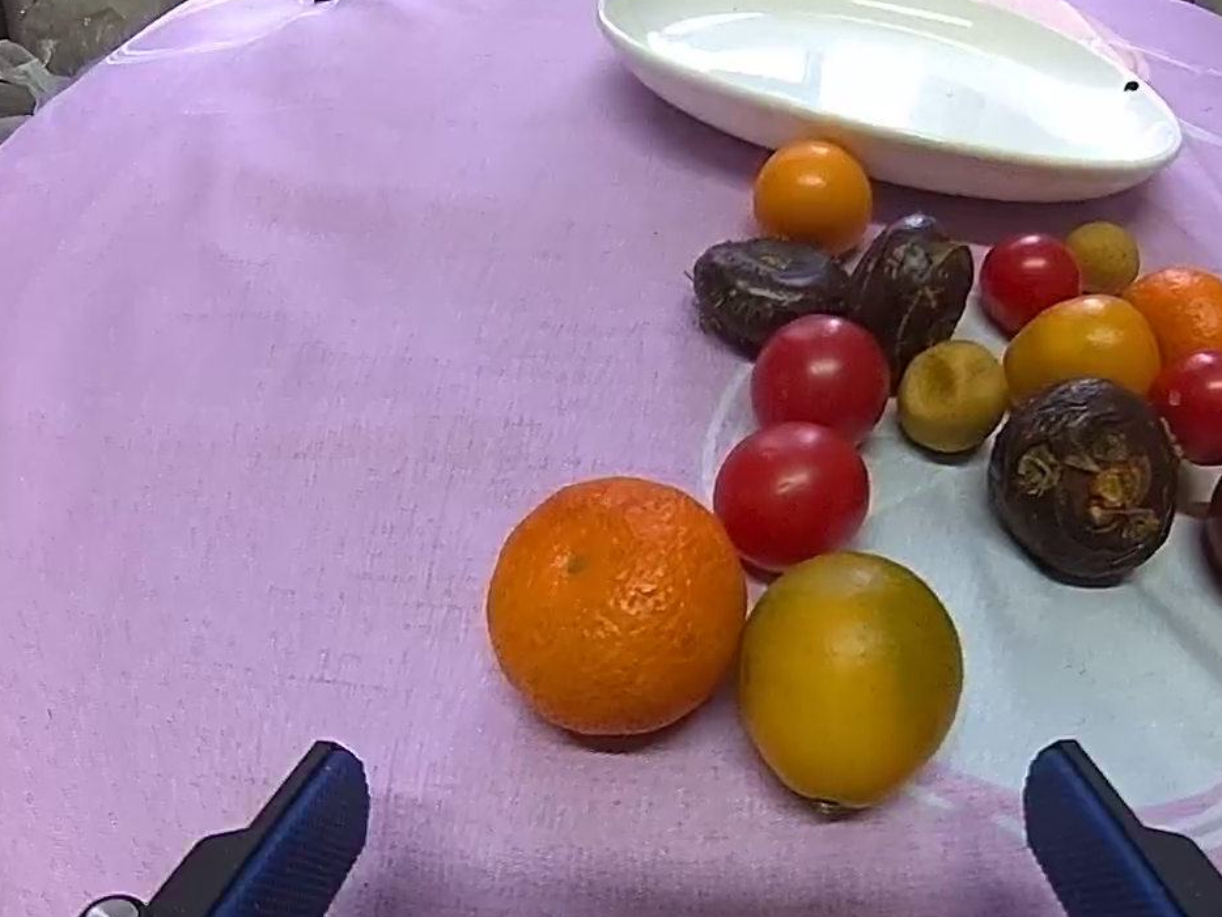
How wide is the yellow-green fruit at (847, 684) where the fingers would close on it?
Best guess: 3.6 cm.
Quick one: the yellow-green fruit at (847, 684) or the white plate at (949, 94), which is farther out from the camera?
My answer is the white plate.
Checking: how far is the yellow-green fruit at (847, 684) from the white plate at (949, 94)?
approx 30.7 cm
